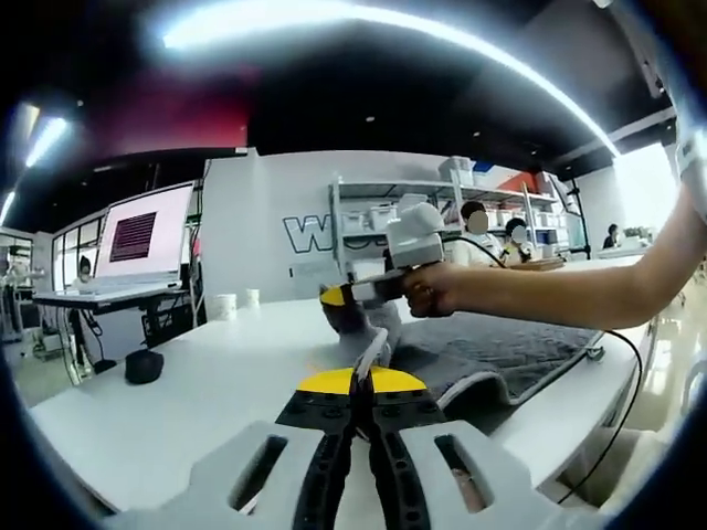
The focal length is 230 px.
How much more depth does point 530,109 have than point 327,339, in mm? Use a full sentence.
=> The depth offset of point 530,109 relative to point 327,339 is 1663 mm.
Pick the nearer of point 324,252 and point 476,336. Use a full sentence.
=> In this photo, of point 324,252 and point 476,336, the one closer to the camera is point 476,336.
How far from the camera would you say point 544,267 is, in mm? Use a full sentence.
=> Point 544,267 appears at a camera distance of 1033 mm.
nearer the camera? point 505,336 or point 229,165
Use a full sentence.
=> Measured from the camera, the closer of point 505,336 and point 229,165 is point 505,336.
